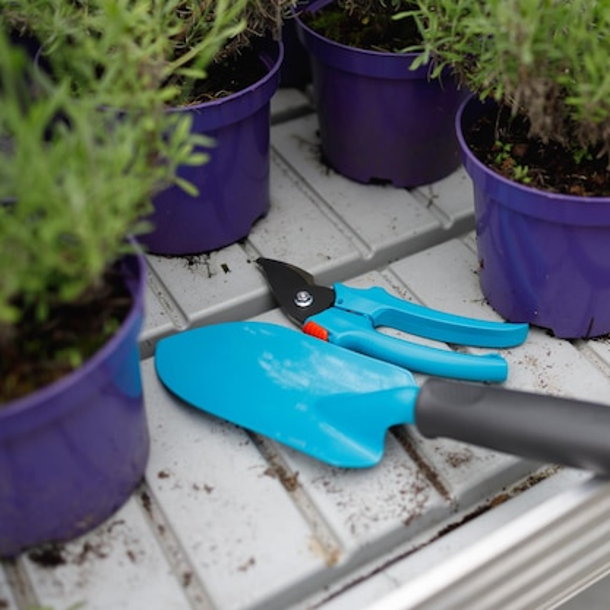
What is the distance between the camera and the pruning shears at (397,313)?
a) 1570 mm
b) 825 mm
b) 825 mm
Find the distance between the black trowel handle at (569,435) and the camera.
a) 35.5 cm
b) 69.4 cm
b) 69.4 cm
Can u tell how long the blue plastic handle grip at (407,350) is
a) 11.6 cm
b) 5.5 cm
a) 11.6 cm
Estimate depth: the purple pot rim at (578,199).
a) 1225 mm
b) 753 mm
b) 753 mm
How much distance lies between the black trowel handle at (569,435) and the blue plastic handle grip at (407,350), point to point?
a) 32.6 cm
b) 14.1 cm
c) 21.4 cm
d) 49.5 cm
b) 14.1 cm
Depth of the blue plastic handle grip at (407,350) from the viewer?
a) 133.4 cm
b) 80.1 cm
b) 80.1 cm
